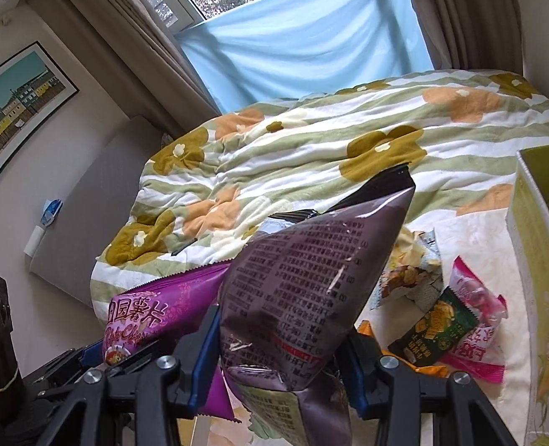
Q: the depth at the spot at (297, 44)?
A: ~1.102m
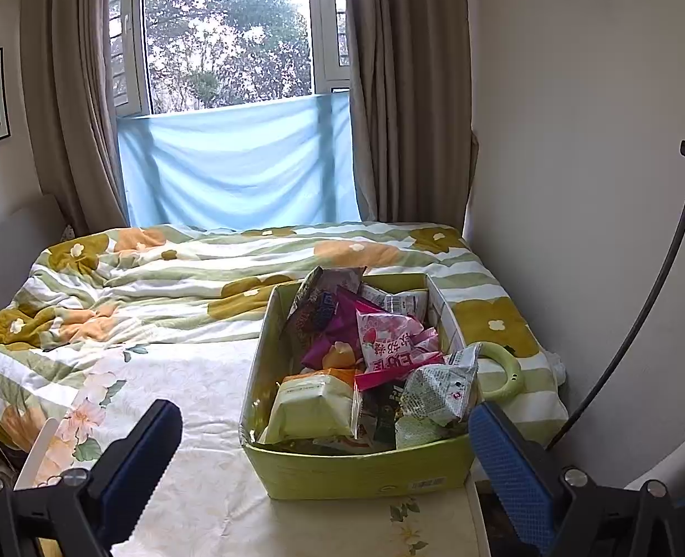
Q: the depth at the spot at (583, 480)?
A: ~0.066m
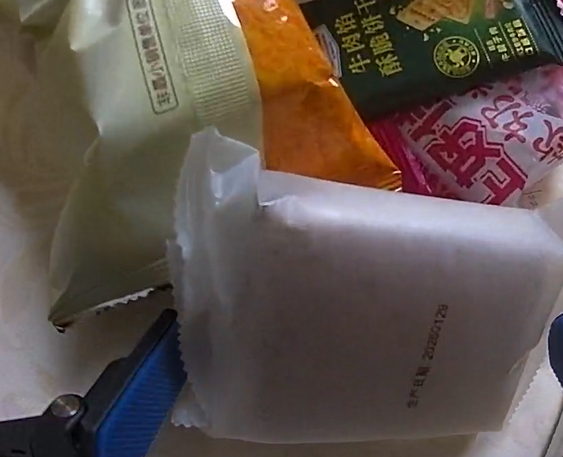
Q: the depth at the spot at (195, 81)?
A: ~0.080m
